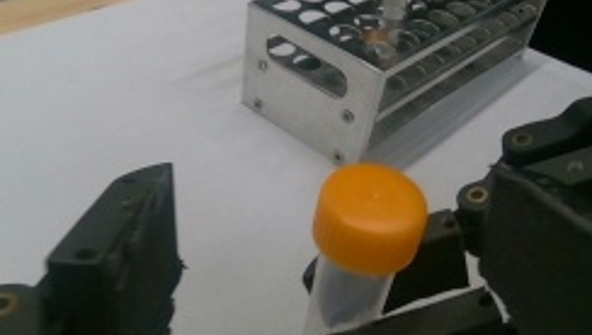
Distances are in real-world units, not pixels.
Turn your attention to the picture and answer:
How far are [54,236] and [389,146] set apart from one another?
0.212 meters

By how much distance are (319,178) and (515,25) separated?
0.215m

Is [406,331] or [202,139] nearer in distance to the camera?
[406,331]

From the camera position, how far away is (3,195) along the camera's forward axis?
0.920 ft

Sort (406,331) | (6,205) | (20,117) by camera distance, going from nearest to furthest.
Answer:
(406,331) → (6,205) → (20,117)

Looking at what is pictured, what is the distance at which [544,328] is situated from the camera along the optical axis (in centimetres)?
8.1

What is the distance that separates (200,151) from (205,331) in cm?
12.7

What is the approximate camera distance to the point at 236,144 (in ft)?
1.106

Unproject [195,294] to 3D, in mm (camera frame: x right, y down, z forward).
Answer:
(-48, 61, 247)

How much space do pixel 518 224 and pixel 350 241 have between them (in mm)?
31

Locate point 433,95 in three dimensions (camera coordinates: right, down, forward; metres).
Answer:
(0.092, -0.048, 0.362)

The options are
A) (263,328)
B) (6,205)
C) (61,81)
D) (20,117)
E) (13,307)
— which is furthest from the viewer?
(61,81)

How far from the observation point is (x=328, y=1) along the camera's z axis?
339 mm

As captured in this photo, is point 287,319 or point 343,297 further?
point 287,319

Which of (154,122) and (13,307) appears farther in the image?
(154,122)

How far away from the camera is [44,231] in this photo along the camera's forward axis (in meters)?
0.265

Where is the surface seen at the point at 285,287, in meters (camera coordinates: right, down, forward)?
(-0.006, 0.059, 0.257)

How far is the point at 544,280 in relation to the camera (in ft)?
0.267

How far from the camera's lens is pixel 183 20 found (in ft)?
1.500

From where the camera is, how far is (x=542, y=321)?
0.082 meters

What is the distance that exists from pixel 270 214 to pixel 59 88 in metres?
0.183

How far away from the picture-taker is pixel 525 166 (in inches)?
5.48

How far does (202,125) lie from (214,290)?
0.133 metres
